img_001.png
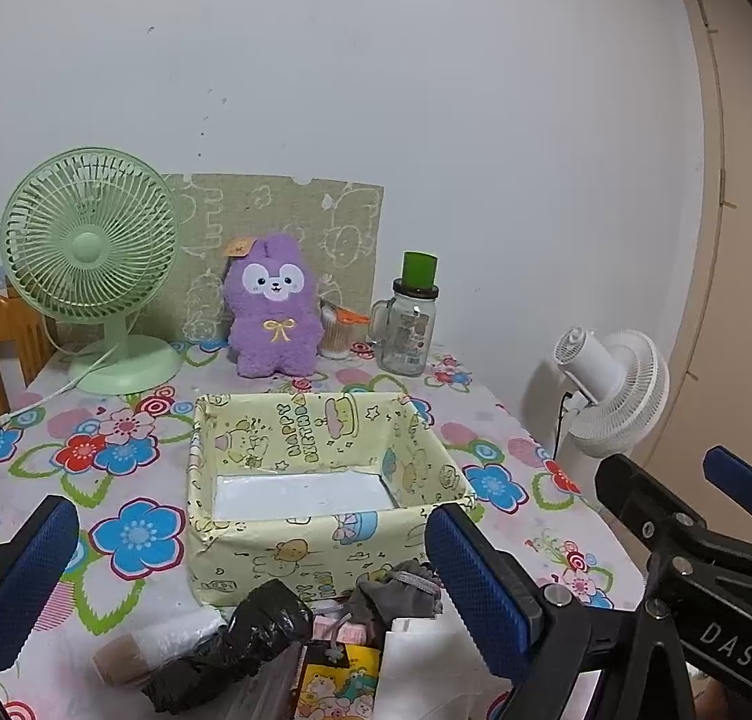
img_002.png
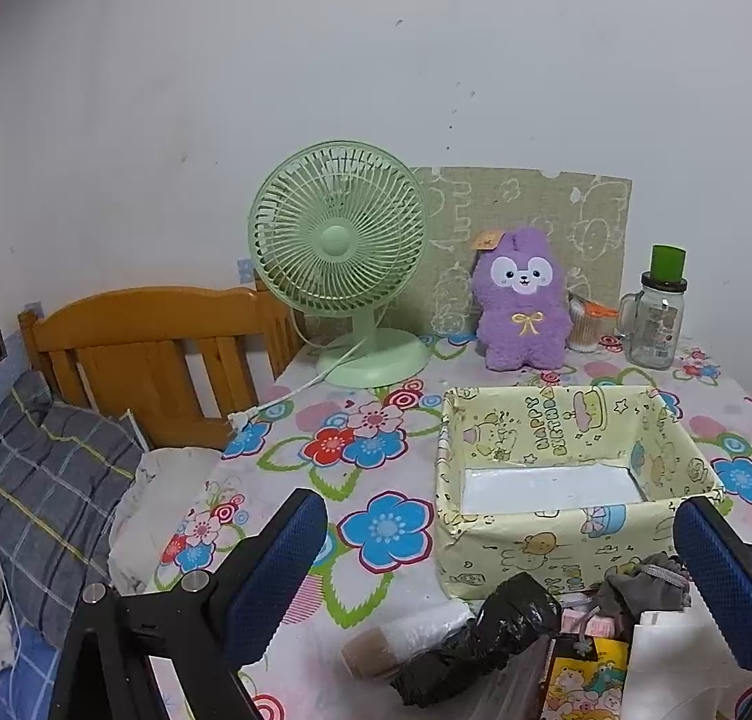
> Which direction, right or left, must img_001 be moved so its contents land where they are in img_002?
Right.
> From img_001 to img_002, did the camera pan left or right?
Left.
